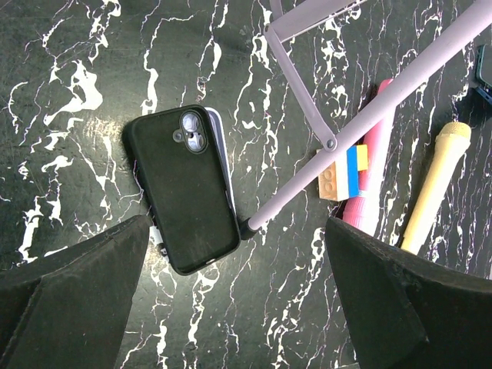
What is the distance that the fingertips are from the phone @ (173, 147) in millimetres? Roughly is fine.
~148 mm
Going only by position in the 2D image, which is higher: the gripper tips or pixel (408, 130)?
Pixel (408, 130)
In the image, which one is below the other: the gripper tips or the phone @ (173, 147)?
The gripper tips
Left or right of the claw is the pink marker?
Right
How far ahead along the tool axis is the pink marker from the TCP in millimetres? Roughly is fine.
~137 mm
